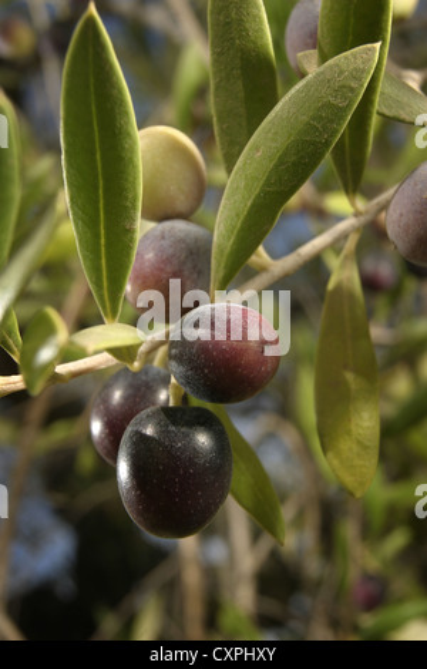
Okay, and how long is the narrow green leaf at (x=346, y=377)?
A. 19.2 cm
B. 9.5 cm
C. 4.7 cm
C. 4.7 cm
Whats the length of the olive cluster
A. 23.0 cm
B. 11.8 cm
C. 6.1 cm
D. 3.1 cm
C. 6.1 cm
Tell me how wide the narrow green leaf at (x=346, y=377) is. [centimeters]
1.1 cm
